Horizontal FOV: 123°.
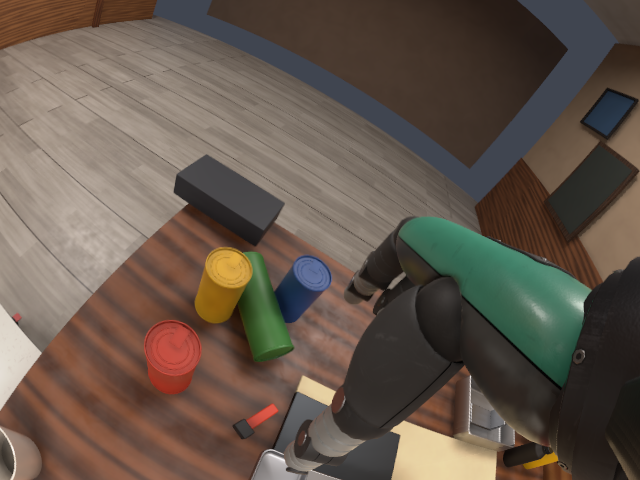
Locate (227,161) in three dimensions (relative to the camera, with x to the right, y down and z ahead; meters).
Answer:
(-0.625, -0.530, 1.895)

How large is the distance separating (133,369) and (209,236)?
27.1cm

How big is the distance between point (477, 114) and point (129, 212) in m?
5.54

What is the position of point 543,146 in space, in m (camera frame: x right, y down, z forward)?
(2.764, -1.156, 2.822)

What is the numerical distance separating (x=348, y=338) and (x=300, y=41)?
19.036 ft

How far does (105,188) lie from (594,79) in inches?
191.22

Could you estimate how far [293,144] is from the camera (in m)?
2.45

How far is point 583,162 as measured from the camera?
1967 mm

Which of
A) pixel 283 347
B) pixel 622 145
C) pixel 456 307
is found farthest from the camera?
pixel 622 145

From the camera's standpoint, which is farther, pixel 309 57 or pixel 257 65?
pixel 309 57

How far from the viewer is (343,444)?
0.11 metres

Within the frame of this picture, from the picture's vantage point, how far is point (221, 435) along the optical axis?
12.31 inches

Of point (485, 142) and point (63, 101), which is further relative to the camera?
point (485, 142)

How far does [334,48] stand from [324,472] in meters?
5.83

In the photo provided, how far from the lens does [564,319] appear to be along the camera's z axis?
0.05 metres

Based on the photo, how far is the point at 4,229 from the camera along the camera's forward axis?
2.714 ft

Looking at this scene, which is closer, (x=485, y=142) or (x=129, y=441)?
(x=129, y=441)

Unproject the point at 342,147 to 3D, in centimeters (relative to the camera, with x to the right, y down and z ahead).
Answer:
(22.6, -92.8, 287.7)

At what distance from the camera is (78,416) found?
231 mm

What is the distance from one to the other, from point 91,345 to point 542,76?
6304mm

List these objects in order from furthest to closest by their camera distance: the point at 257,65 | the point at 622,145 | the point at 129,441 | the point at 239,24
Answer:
the point at 239,24, the point at 257,65, the point at 622,145, the point at 129,441

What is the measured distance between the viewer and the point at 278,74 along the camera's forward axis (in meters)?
3.59

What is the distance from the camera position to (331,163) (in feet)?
8.34
